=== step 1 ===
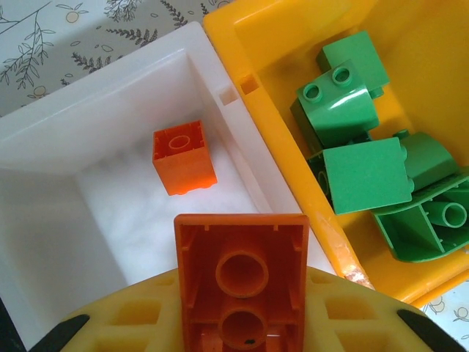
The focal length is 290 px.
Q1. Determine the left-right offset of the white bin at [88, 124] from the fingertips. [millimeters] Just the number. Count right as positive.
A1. -71

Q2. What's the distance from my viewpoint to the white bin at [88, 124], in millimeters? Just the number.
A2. 131

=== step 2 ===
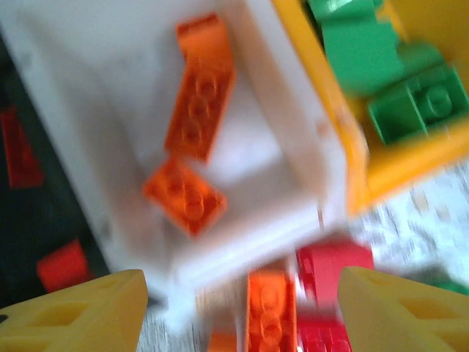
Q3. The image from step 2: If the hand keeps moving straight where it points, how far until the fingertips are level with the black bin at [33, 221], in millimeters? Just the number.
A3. 101

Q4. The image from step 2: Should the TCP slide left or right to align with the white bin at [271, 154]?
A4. right

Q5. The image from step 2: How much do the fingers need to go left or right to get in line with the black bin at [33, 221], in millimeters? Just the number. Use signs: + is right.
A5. -151

